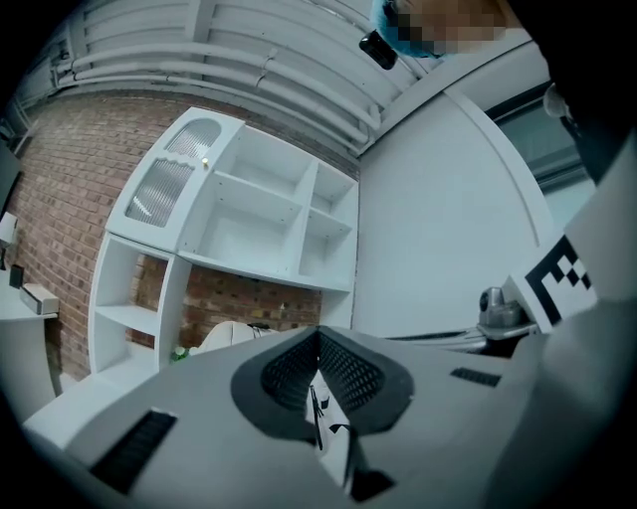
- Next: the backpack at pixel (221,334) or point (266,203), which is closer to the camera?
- The backpack at pixel (221,334).
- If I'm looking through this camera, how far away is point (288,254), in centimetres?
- 62.8 centimetres.
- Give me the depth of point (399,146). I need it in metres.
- 1.008 metres.
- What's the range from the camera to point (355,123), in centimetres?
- 118.7 centimetres.
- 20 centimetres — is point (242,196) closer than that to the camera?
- Nope.
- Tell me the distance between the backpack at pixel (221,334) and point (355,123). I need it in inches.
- 72.2 inches.
